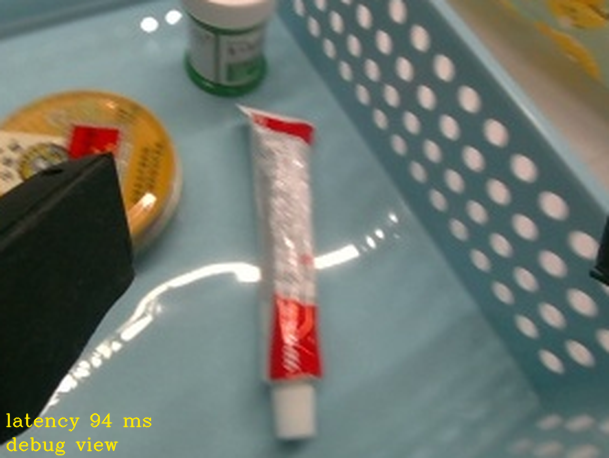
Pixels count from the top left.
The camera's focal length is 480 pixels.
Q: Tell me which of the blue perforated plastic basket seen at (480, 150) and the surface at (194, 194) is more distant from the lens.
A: The surface at (194, 194)
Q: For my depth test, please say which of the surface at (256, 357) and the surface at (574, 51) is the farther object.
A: The surface at (574, 51)
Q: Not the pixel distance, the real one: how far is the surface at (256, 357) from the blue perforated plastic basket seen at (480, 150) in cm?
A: 11.1 cm
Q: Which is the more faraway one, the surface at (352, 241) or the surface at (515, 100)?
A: The surface at (352, 241)
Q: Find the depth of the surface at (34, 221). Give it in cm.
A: 6.5 cm
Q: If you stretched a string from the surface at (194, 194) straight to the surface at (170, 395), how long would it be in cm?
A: 8.0 cm
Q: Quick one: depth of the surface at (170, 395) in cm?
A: 17.4 cm
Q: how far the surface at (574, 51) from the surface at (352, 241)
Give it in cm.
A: 15.6 cm
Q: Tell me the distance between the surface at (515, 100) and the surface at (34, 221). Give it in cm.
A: 13.3 cm
